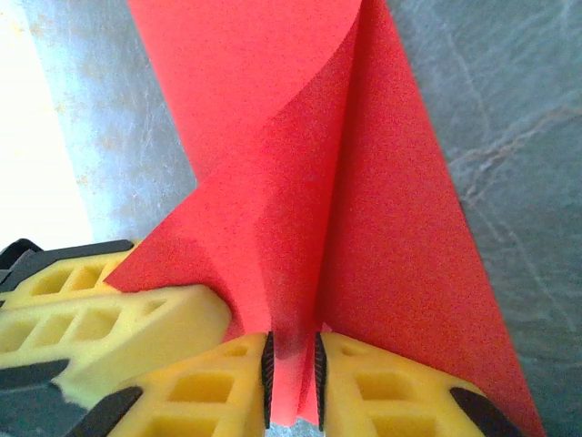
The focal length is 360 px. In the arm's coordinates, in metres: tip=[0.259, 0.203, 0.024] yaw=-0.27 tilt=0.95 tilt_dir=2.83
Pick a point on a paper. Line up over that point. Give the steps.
Paper: at (391, 228)
Going straight down, the gripper lands at: (297, 348)
Gap right in the image ≈ 0.019 m
Gap up in the image ≈ 0.041 m
Image right, in the arm's axes = (cos(yaw), sin(yaw)) = (cos(-0.27), sin(-0.27)) = (0.964, -0.267)
Image up, in the arm's axes = (-sin(yaw), cos(yaw)) = (0.267, 0.964)
Move = gap right · image right + gap up · image up = 0.019 · (0.964, -0.267) + 0.041 · (0.267, 0.964) = (0.029, 0.034) m
Target = tip + move = (0.259, 0.203) + (0.029, 0.034) = (0.288, 0.237) m
Distance to move = √(0.029² + 0.034²) = 0.045 m
Lined up before moving (within 0.02 m)? 0.045 ≥ 0.02, so no
